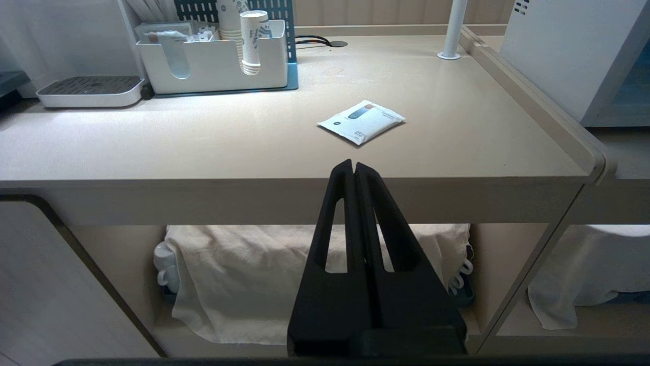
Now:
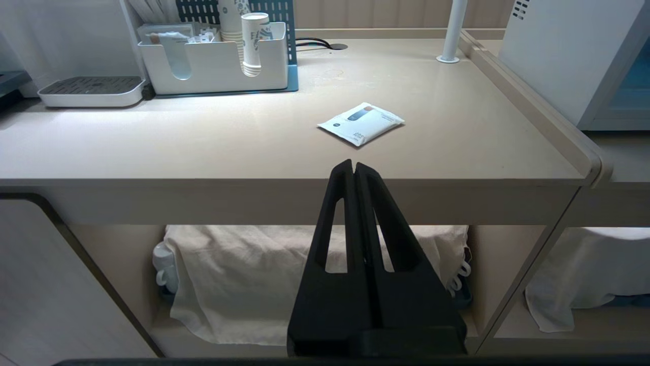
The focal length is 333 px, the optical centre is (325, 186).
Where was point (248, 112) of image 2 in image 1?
[247, 111]
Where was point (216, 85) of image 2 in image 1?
[215, 84]
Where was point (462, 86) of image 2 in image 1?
[464, 83]
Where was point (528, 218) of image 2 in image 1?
[531, 216]
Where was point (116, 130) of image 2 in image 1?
[115, 131]
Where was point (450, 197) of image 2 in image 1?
[452, 195]
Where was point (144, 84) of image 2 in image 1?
[143, 83]
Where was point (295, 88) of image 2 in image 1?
[295, 86]
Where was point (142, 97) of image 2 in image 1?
[141, 97]
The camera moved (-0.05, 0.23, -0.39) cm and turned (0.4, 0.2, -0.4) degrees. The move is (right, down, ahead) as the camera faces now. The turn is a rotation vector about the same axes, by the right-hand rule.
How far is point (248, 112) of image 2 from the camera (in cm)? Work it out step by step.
In image 1: (247, 111)
Lens distortion: small
Without the rotation = (247, 111) rotated by (-0.4, -0.2, 0.4) degrees = (246, 113)
Disparity in x = 246 - 248 = -2 px, too small to triangulate
Depth ≈ 61.4 cm
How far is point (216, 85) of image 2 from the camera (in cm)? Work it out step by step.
In image 1: (215, 84)
Lens distortion: small
Without the rotation = (215, 84) rotated by (-0.4, -0.2, 0.4) degrees = (215, 86)
Disparity in x = 215 - 216 = -1 px, too small to triangulate
Depth ≈ 66.7 cm
